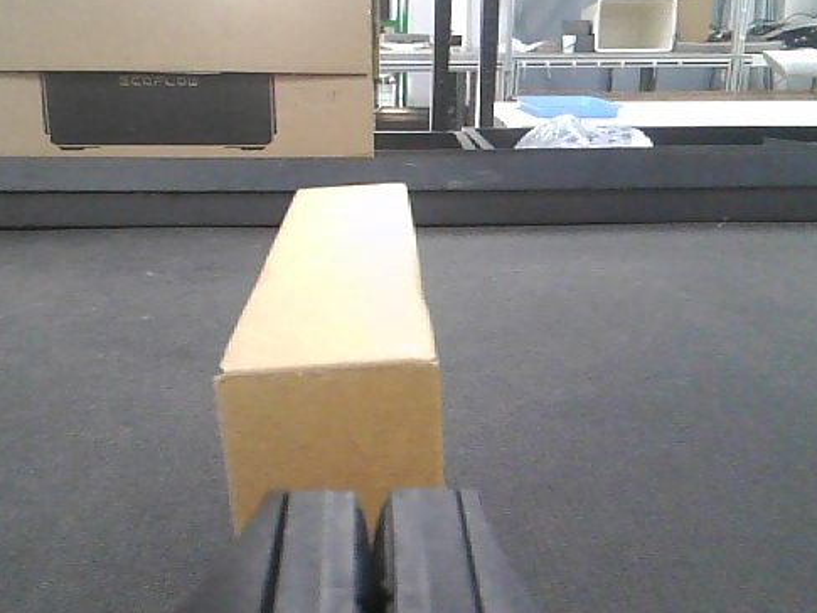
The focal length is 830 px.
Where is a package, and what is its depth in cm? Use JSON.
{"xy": [329, 346], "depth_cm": 20.9}
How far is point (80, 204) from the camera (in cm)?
91.4
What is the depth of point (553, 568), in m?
0.366
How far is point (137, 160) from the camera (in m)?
0.895
